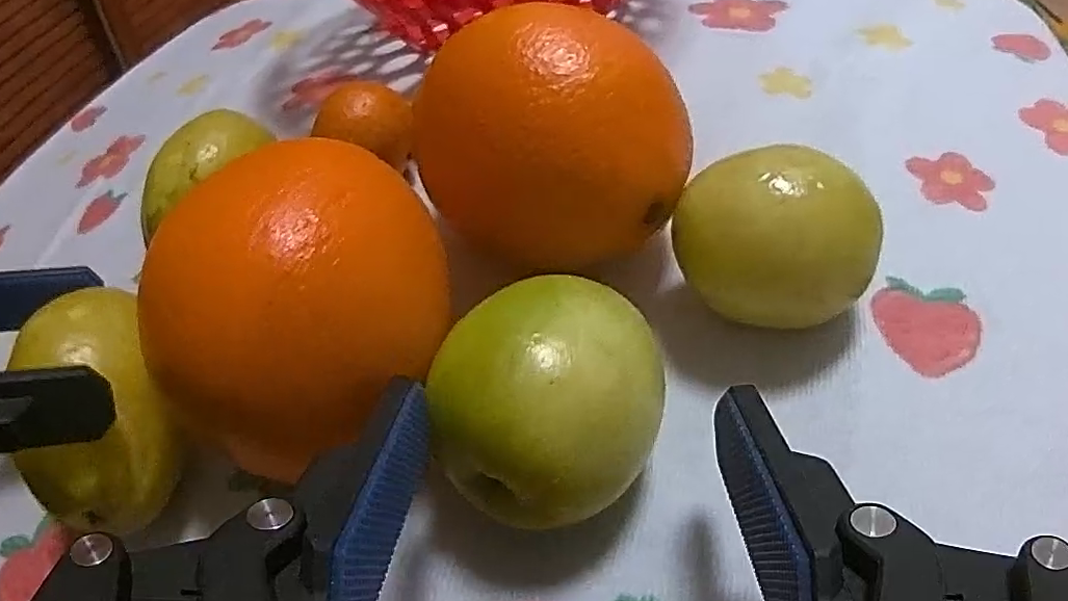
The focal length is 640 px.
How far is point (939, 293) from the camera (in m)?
0.168
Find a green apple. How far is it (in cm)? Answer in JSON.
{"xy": [544, 414], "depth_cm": 11.0}
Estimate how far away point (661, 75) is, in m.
0.168
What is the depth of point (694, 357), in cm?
16.7
